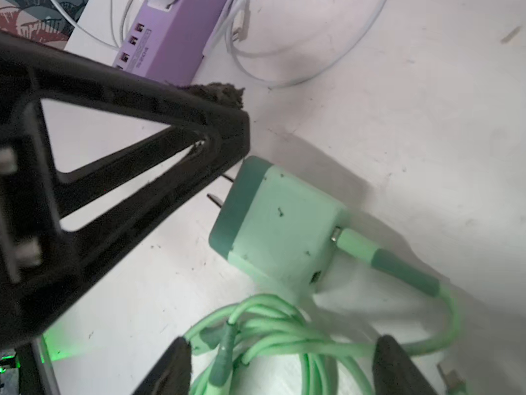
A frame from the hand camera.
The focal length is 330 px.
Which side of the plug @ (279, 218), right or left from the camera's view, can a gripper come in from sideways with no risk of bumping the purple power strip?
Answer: Right.
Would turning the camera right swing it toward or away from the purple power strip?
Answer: Away from.
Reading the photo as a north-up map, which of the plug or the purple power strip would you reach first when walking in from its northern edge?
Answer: The purple power strip.
